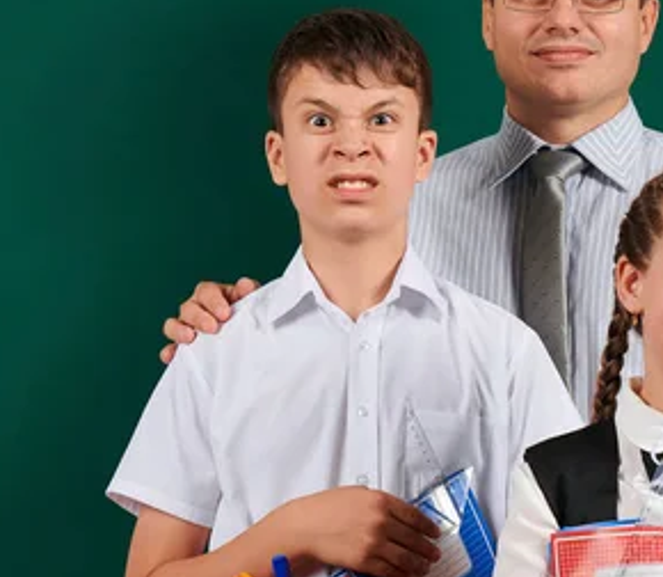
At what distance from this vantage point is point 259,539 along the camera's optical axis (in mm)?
1423

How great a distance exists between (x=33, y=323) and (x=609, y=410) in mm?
1016

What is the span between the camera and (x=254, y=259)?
2.05 metres

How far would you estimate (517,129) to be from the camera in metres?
1.86

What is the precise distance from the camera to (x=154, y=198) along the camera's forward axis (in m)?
2.06

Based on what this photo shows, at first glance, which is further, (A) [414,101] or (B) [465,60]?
(B) [465,60]

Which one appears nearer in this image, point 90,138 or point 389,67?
point 389,67

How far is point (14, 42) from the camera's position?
2089mm

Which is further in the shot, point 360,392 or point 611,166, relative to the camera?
point 611,166

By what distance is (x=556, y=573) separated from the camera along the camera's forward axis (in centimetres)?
120

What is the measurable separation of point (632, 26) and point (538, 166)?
222 mm

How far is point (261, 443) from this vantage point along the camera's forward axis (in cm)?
152

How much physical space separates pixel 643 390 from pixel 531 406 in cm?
22

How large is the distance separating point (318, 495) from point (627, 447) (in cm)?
35

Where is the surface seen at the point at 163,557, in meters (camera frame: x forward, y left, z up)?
(1.53, 0.19, -0.31)

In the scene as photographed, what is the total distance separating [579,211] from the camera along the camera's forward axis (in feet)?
5.83

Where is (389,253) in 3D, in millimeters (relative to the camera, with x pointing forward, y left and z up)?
(1539, -67, 41)

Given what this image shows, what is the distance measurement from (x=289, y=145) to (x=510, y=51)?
1.48 ft

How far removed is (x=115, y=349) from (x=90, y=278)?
11 cm

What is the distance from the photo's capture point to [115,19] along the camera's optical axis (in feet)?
6.83

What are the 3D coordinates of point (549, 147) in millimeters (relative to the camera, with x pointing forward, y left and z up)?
(1820, -298, 192)
